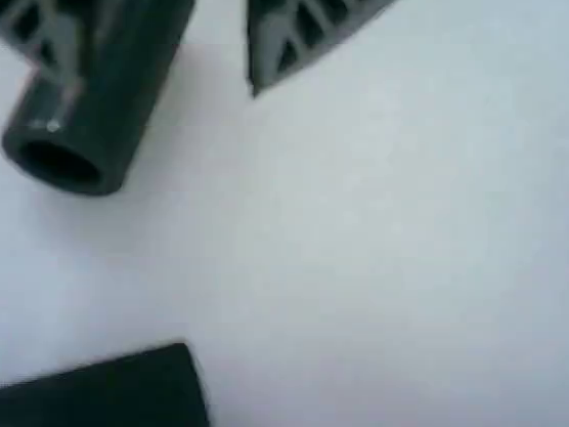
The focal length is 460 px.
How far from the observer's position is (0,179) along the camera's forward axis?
17.0 centimetres

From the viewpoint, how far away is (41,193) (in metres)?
0.171

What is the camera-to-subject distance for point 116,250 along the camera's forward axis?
17.9 centimetres

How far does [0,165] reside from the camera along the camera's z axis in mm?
168

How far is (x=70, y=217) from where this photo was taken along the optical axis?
175 mm

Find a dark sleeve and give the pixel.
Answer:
[97,95]

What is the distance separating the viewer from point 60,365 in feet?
0.654

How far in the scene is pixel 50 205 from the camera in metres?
0.173
